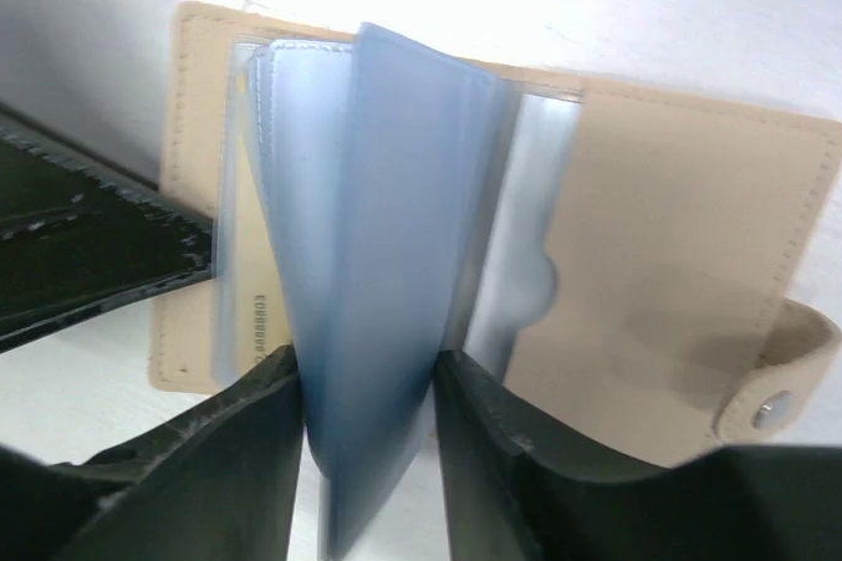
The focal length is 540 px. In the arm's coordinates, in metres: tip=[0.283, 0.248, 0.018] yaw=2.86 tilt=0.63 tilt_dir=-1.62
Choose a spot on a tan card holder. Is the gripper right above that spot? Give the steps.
Tan card holder: at (674, 357)
Going straight down, the gripper lands at: (369, 362)
Gap right in the image ≈ 0.083 m
Gap up in the image ≈ 0.003 m
Image right, in the arm's axes = (cos(yaw), sin(yaw)) = (cos(2.86), sin(2.86)) = (-0.961, 0.278)
Image up, in the arm's axes = (-sin(yaw), cos(yaw)) = (-0.278, -0.961)
Move = gap right × image right + gap up × image up = 0.083 × (-0.961, 0.278) + 0.003 × (-0.278, -0.961) = (-0.081, 0.020) m
New position = tip + move = (0.283, 0.248) + (-0.081, 0.020) = (0.202, 0.268) m
Length of the move = √((-0.081)² + 0.020²) = 0.083 m
Lined up (within 0.02 m)? 0.083 ≥ 0.02, so no
